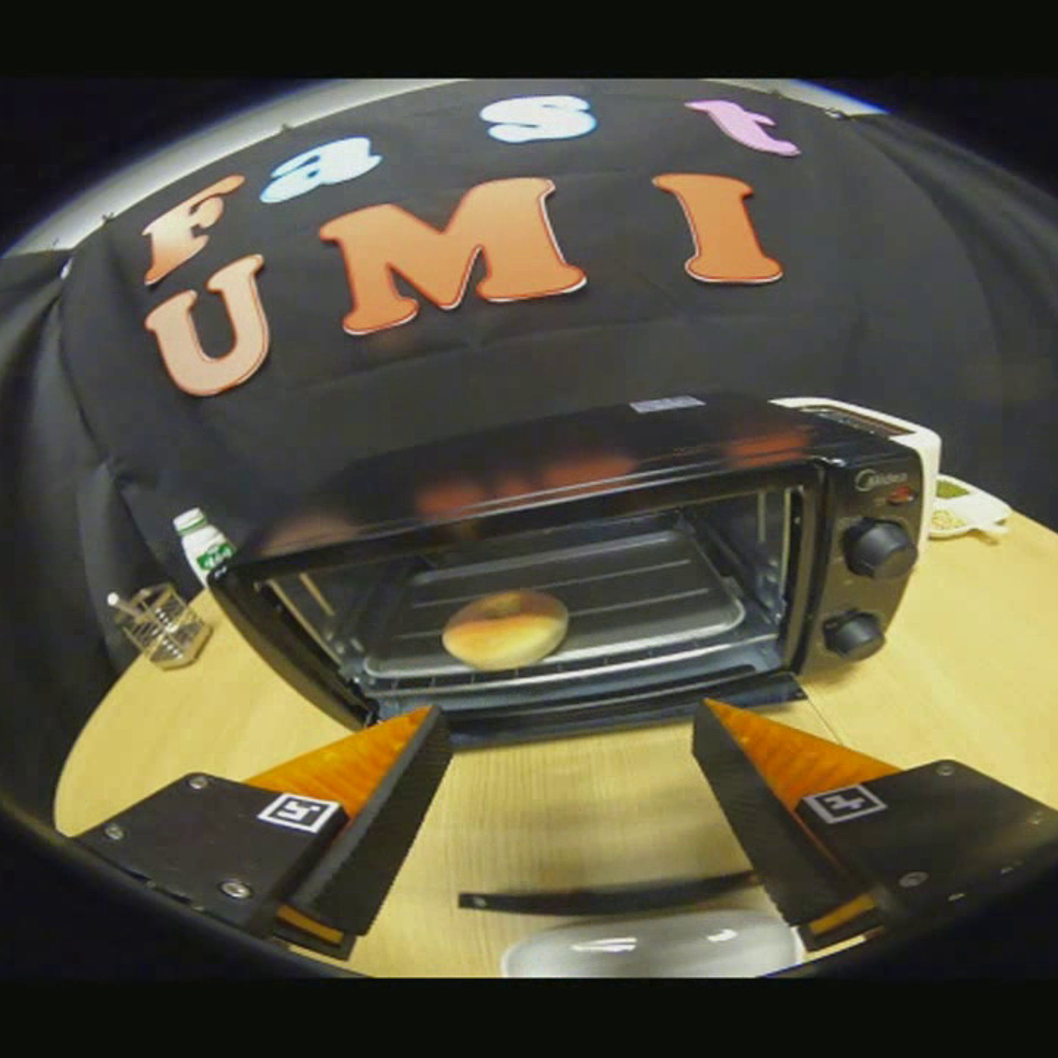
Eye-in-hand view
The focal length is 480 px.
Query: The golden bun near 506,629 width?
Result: Roughly 7.3 centimeters.
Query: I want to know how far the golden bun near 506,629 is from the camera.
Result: Roughly 26.7 centimeters.
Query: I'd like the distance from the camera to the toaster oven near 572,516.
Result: Roughly 20.7 centimeters.
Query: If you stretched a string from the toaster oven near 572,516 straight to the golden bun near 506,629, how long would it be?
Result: Roughly 9.9 centimeters.
